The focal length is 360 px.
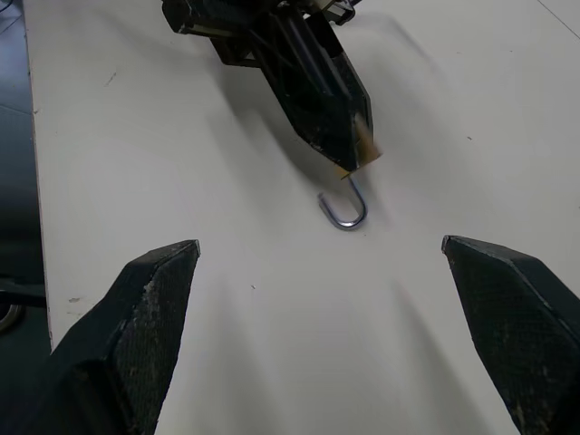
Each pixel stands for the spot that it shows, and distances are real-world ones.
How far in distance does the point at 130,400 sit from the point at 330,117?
0.118 metres

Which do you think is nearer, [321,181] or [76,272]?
[76,272]

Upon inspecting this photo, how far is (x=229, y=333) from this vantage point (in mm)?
147

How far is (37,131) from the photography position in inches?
7.32

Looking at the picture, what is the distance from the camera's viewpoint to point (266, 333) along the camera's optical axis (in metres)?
0.150

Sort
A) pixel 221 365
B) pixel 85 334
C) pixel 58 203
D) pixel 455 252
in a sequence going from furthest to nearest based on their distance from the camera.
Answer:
pixel 58 203 → pixel 221 365 → pixel 455 252 → pixel 85 334

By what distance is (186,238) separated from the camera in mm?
166

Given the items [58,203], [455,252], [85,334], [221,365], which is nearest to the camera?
[85,334]

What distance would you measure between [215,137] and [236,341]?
4.27 inches

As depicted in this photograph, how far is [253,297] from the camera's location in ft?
0.513

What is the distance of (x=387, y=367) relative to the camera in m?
0.149

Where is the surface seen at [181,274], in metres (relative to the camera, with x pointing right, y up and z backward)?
(-0.026, -0.014, -0.090)

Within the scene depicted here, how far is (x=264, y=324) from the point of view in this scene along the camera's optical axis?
0.151 meters

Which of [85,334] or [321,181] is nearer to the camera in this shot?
[85,334]

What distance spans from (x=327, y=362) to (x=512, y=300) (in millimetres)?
92

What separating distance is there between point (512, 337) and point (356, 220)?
11.2 cm

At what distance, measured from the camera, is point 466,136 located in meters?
0.216

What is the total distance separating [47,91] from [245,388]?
0.624 feet

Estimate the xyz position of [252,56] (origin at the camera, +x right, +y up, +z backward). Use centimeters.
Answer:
(-1.6, 7.6, -16.8)

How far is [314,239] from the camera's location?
0.174 metres

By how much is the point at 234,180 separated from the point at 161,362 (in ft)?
0.394

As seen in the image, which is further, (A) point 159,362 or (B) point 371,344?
(B) point 371,344

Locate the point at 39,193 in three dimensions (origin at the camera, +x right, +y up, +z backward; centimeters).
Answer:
(-11.9, 1.1, -17.1)
